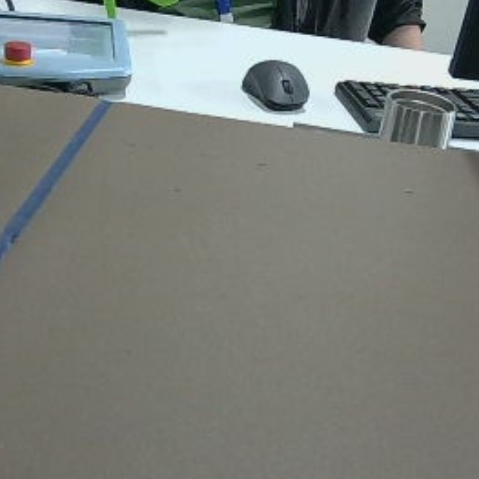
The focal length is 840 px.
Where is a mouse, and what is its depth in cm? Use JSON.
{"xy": [277, 82], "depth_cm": 99.8}
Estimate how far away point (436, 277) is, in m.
0.457
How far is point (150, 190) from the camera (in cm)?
50.9
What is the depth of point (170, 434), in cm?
32.0
